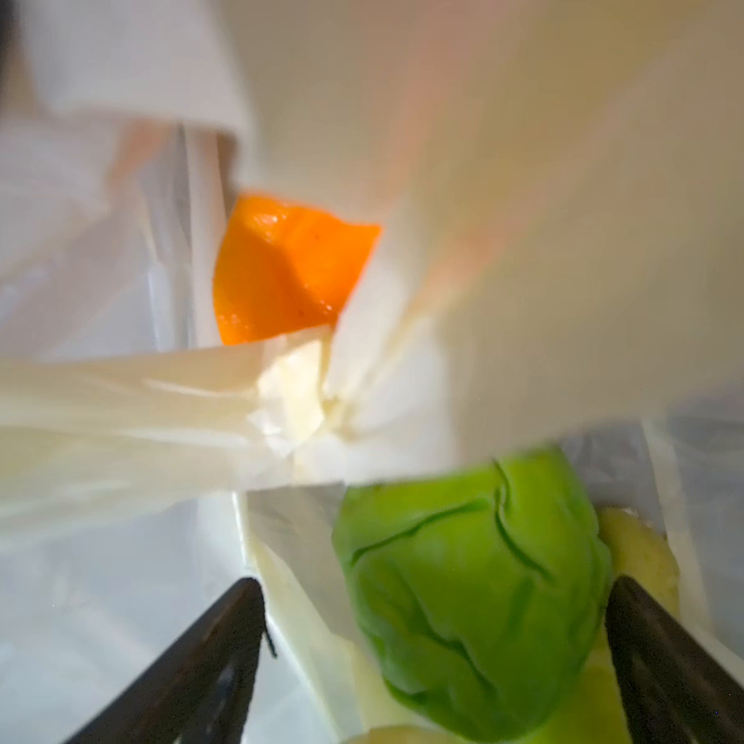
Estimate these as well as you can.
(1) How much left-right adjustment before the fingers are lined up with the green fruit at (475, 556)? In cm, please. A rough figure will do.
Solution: Maybe 1 cm to the right.
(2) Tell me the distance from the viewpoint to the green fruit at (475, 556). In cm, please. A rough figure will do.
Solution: Roughly 8 cm from the viewpoint.
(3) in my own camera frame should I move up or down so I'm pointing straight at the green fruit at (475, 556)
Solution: Up, toward the green fruit at (475, 556).
